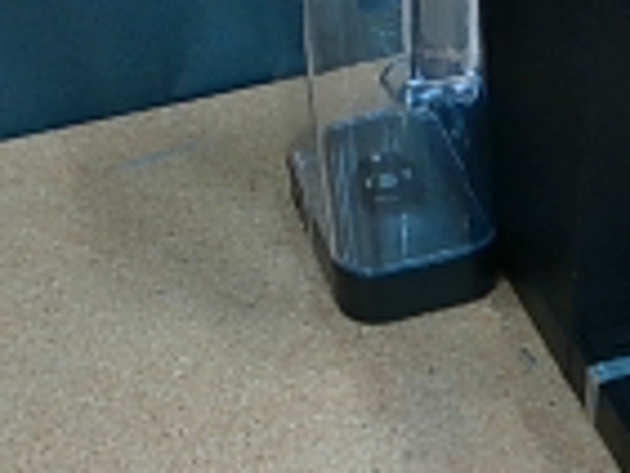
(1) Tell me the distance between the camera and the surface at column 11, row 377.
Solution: Its depth is about 611 mm.
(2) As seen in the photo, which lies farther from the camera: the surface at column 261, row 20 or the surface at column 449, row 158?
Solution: Probably the surface at column 261, row 20.
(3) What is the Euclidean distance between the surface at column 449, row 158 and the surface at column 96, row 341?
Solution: approx 179 mm
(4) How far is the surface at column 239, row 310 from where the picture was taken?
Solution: 630 mm.
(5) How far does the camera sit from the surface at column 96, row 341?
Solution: Depth: 623 mm.
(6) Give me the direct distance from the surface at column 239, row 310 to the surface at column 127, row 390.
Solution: Looks like 64 mm.
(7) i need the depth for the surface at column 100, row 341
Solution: It's about 623 mm away.
